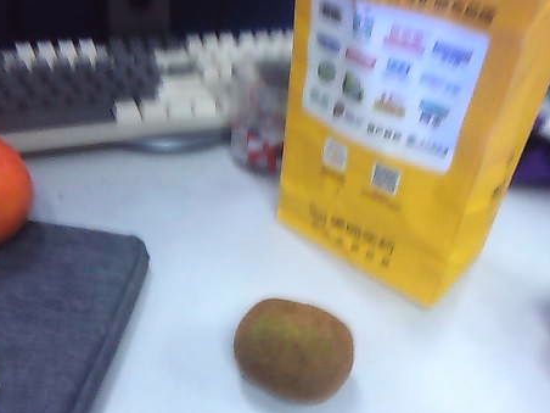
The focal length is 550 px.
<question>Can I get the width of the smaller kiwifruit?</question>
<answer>6.9 cm.</answer>
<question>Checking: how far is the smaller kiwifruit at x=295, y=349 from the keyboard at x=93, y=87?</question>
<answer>35.4 cm.</answer>
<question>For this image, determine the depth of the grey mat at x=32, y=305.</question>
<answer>32.6 cm.</answer>
